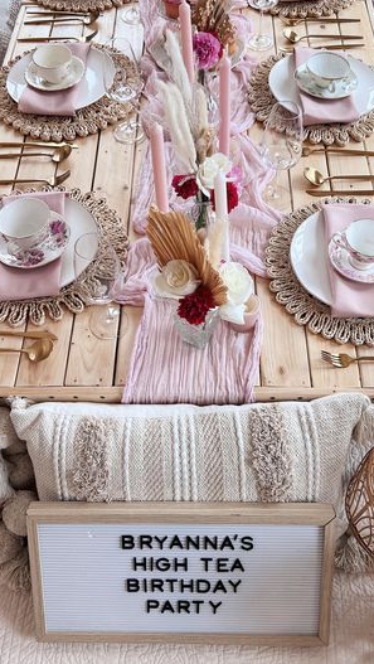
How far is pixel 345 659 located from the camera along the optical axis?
1.46 metres

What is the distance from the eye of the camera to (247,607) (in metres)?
1.45

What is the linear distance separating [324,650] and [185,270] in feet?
2.39

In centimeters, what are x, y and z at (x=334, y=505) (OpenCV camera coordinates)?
(25, 30, 142)

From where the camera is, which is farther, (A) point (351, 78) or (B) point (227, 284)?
(A) point (351, 78)

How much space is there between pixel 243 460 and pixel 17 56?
1.25 meters

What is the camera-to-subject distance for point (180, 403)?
143 centimetres

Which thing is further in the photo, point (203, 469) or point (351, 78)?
point (351, 78)

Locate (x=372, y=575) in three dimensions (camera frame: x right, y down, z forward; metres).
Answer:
(0.35, 0.46, 1.57)

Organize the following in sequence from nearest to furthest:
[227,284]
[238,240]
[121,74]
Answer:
1. [227,284]
2. [238,240]
3. [121,74]

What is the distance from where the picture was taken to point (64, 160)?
5.93 ft

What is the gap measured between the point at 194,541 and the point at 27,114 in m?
1.05

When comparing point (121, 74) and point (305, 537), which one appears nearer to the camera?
point (305, 537)

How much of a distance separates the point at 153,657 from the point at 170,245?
0.74 metres

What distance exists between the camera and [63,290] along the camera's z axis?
61.1 inches

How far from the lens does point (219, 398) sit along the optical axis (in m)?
1.43

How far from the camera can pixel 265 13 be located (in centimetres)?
216

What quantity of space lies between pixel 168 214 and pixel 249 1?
1.17 metres

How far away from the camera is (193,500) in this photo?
1.41 meters

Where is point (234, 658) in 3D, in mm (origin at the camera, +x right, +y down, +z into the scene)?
(85, 577, 1476)

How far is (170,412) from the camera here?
1405 mm

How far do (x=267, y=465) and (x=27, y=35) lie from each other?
136 centimetres

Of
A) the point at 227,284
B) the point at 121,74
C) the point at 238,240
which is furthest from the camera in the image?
the point at 121,74
